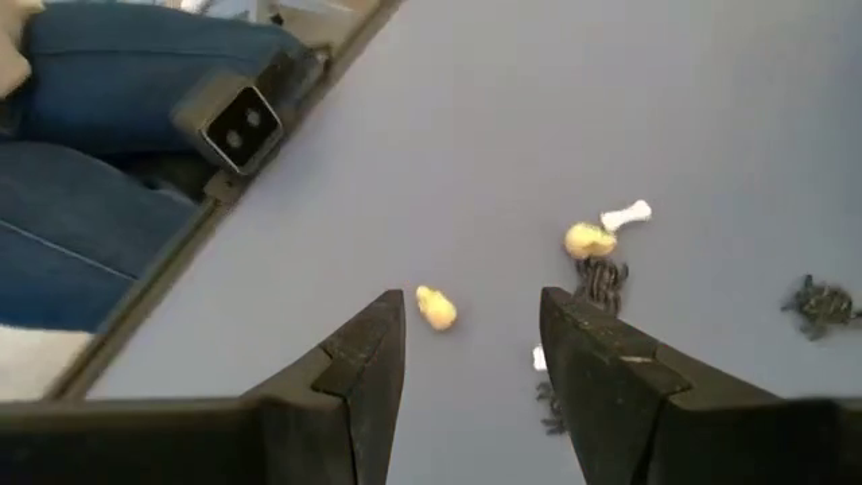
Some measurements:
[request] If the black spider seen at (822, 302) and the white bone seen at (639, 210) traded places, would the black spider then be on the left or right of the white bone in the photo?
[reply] Left.
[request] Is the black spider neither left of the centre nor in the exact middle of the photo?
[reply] Yes.
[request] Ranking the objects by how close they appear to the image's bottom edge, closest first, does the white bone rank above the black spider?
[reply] No.
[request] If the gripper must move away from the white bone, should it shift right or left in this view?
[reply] Left.
